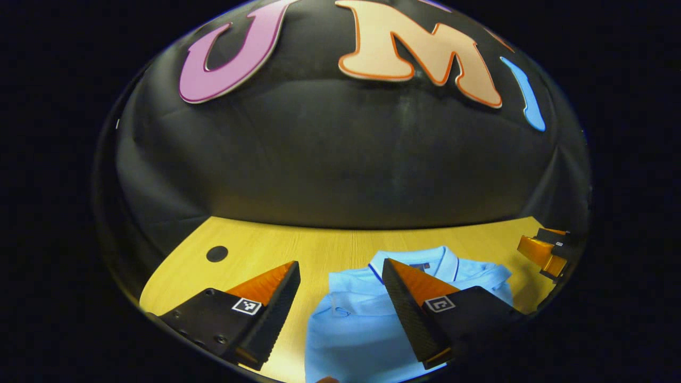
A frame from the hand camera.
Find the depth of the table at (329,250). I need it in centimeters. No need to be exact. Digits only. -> 29
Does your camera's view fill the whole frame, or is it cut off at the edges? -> It's cut off: the fisheye view is rounded, with black filling the corners and sides of the frame.
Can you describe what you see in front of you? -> A light blue collared shirt lies on a yellowish wood-grain table, with my two black and orange gripper jaws reaching over it. Behind the table is a dark covering or backdrop with large colourful letters along the top, including a purple U and a peach M. There's also a dark round spot on the left of the table and another orange and black device at the right edge.
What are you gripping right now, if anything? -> Nothing, the jaws are open and empty.
